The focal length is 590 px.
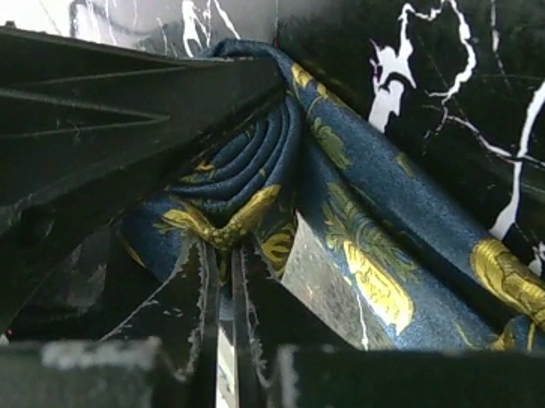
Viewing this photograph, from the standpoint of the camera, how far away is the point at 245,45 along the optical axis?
170 millimetres

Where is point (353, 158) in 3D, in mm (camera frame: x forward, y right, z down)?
(139, 19, -11)

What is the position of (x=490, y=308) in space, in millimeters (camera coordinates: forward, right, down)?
(114, 41, 19)

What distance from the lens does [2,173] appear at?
5.07 inches

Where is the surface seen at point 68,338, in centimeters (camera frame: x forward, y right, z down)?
(15.2, -5.3, 3.5)

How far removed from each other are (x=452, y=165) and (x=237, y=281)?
47 mm

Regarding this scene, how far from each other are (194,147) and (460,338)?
71mm

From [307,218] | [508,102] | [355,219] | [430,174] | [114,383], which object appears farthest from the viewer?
[307,218]

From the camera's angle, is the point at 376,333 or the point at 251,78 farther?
the point at 376,333

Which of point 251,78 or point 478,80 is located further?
point 251,78

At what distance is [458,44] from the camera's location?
0.10 m

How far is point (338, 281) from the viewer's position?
190 mm

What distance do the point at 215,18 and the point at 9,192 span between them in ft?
0.31

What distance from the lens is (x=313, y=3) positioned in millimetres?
135

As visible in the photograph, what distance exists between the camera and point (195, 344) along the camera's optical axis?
79mm

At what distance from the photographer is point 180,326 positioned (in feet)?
0.28

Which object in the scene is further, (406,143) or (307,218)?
(307,218)

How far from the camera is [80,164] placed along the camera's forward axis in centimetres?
13.1

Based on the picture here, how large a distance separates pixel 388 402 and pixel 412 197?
94mm

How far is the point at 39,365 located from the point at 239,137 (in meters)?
0.12

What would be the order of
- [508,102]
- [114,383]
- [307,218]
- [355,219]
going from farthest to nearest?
[307,218], [355,219], [508,102], [114,383]

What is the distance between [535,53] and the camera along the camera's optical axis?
0.290 feet
